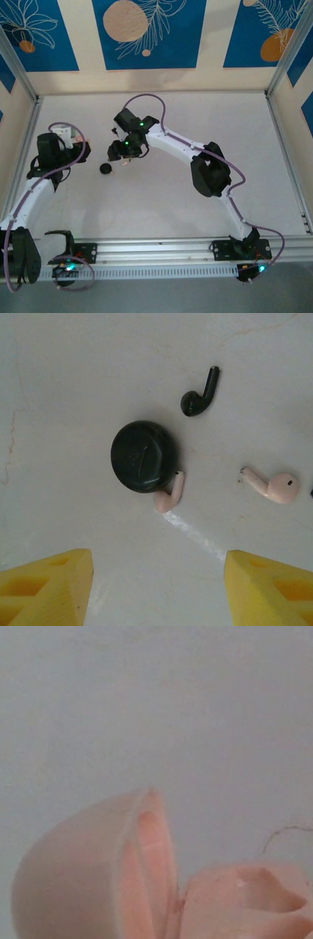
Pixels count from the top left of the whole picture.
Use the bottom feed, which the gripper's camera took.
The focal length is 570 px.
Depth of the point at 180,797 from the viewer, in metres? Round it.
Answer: Roughly 0.30 metres.
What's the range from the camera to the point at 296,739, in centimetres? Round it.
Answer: Roughly 34 centimetres.
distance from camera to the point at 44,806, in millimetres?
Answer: Roughly 275 millimetres.
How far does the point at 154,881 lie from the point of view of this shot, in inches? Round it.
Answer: Roughly 3 inches.
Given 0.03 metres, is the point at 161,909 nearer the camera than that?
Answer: No.
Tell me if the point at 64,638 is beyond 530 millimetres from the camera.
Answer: No.
